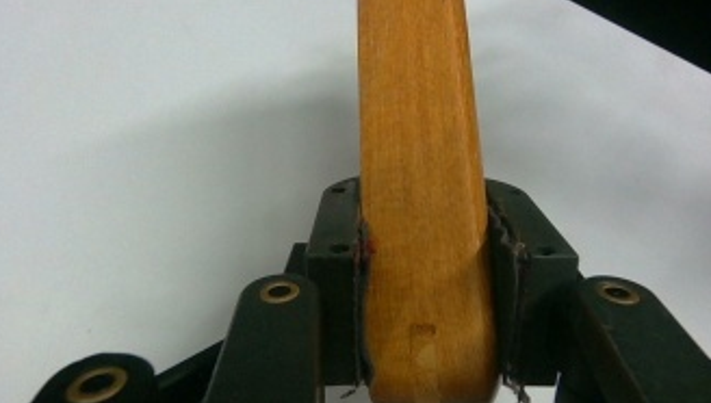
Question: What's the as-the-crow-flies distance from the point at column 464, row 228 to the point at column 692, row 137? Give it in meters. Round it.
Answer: It's about 0.30m.

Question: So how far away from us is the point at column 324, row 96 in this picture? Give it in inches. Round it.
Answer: It's 11in away.

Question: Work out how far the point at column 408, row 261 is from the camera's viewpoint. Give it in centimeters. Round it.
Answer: 8cm, roughly.

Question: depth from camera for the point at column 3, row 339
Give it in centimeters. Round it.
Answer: 17cm or so.

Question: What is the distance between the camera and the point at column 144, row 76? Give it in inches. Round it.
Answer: The point at column 144, row 76 sits about 10in away.

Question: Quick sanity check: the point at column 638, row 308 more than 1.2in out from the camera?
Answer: yes

